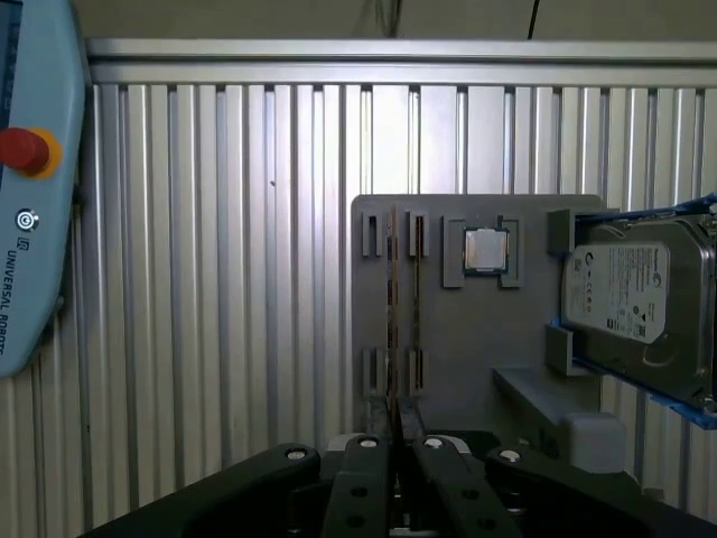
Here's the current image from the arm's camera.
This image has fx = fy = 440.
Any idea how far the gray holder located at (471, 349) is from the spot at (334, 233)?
14.7 centimetres
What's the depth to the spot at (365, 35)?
36.3 centimetres
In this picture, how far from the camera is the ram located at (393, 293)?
35.9 centimetres
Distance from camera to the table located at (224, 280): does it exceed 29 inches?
no
